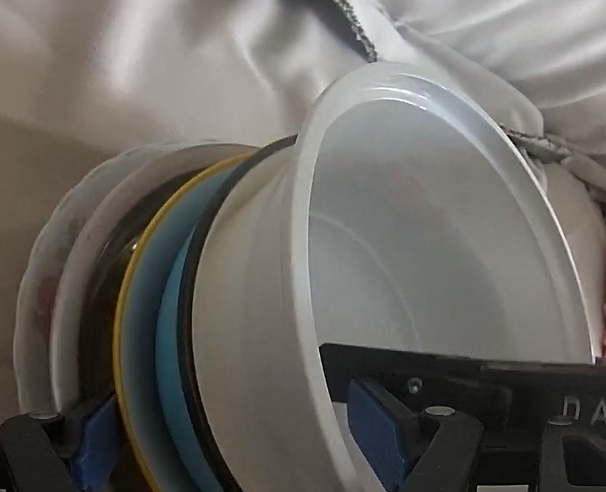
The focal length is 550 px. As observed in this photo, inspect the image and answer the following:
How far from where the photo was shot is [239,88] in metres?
0.311

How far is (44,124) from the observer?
0.736 feet

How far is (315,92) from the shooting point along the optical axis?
35.2 centimetres

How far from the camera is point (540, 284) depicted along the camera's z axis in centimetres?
18.1

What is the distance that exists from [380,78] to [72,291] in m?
0.098

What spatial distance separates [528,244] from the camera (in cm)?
18.0

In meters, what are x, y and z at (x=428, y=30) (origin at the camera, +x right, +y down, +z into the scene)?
(0.134, -0.222, 0.524)

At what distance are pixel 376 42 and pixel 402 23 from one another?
11.0 cm

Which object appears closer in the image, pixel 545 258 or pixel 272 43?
pixel 545 258

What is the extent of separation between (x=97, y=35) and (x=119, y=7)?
0.088 feet

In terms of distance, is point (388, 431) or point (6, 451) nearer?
point (6, 451)

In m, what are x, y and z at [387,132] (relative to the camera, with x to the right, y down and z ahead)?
(0.025, -0.033, 0.154)

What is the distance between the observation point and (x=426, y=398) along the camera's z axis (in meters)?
0.140

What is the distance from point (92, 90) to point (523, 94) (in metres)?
0.530

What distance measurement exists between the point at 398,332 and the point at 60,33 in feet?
0.717

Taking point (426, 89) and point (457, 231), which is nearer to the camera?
point (426, 89)

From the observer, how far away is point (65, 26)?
249 mm

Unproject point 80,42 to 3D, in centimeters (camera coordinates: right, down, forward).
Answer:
(-11.2, -10.6, 25.0)

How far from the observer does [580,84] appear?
59.5 cm

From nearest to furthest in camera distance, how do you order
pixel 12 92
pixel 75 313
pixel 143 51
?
1. pixel 75 313
2. pixel 12 92
3. pixel 143 51

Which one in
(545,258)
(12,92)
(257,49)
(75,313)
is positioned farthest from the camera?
(257,49)

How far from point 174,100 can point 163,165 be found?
0.123 meters

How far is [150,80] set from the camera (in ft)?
0.887
